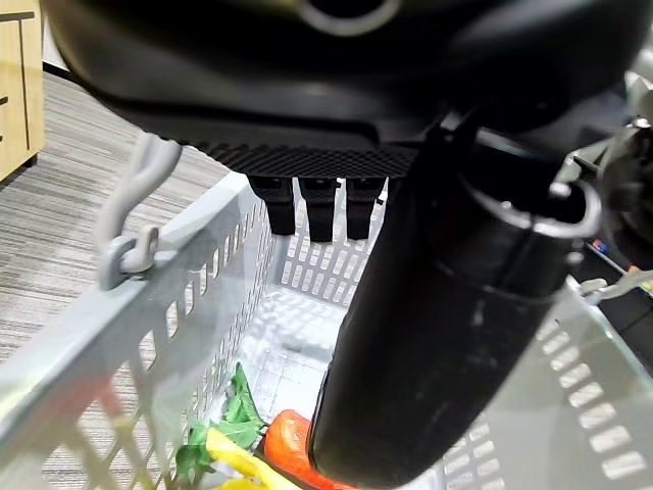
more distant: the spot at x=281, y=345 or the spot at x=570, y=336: spot at x=281, y=345
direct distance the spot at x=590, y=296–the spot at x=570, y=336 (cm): 3.6
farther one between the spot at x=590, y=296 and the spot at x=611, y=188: spot at x=590, y=296
